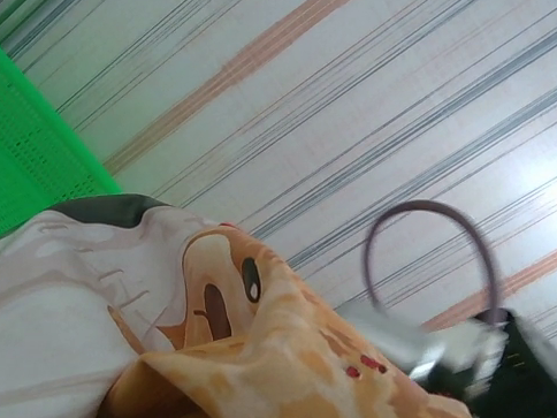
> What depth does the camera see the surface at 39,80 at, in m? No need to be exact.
0.72 m
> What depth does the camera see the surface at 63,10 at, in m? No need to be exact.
0.69 m
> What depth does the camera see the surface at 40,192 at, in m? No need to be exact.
0.69 m
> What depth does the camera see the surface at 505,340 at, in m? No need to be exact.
0.23 m
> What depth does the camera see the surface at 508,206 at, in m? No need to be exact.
0.69 m
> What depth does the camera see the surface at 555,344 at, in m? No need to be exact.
0.73 m
